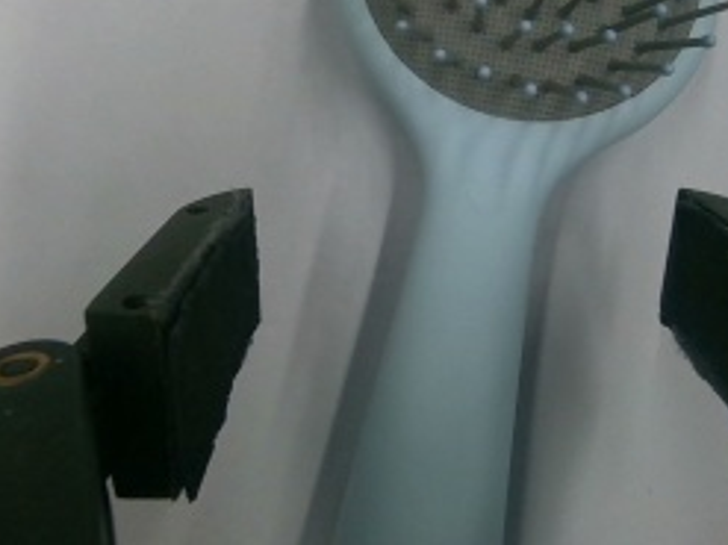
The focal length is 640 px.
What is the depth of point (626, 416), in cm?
12.1
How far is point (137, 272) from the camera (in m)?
0.07
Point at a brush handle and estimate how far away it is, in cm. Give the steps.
Position in the image: (425, 487)
Opposite edges: (384, 350), (516, 366)
Span in the image = √((516 - 384)² + (366 - 350)²) = 133 px
Actual span ≈ 1.9 cm
Distance from the camera = focal length × actual span / span in the image = 640 × 1.9 / 133 = 9.1 cm
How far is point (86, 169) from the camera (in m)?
0.13
